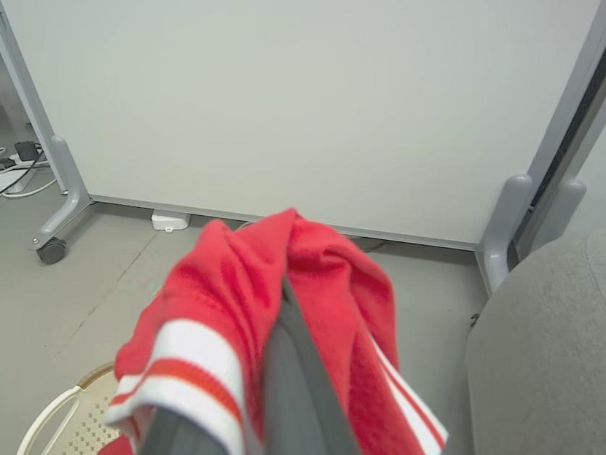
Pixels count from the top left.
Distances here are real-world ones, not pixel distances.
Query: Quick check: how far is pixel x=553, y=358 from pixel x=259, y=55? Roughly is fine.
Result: roughly 0.56 m
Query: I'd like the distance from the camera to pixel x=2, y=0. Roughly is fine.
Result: roughly 0.58 m
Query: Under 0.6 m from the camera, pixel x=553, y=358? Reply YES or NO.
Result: YES
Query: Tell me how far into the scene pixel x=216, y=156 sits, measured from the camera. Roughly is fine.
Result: roughly 0.73 m
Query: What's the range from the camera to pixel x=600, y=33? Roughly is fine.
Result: roughly 0.50 m
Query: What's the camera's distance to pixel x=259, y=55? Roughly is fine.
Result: roughly 0.59 m
